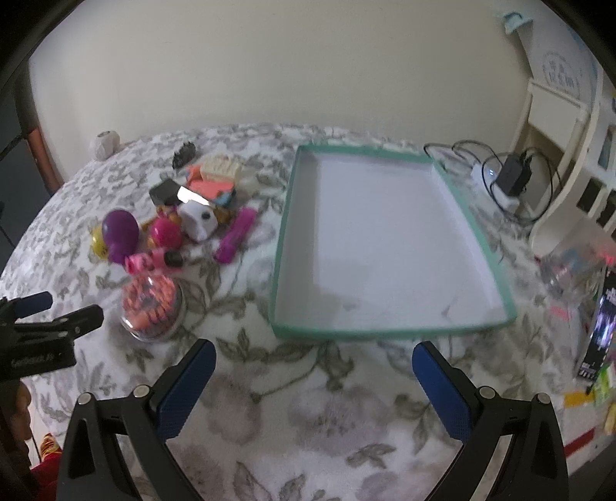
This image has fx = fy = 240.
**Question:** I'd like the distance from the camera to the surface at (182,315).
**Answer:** 0.183 m

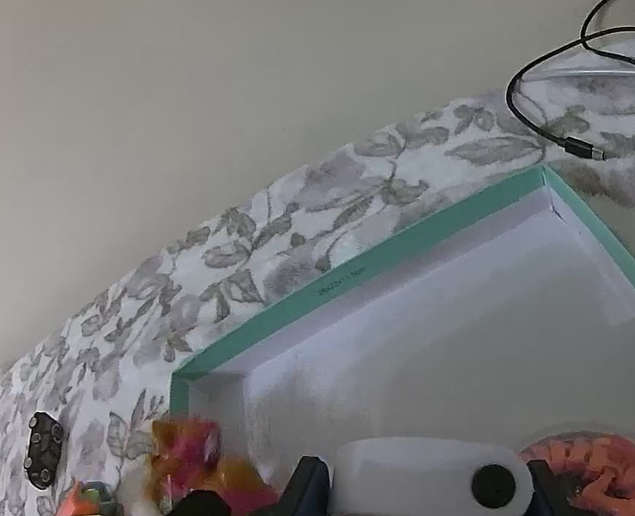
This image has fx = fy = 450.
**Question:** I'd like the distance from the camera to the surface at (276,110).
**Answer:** 0.369 m

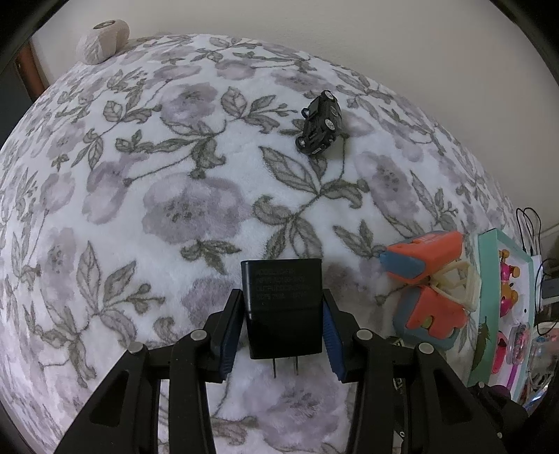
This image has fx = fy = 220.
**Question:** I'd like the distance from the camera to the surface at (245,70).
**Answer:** 0.197 m

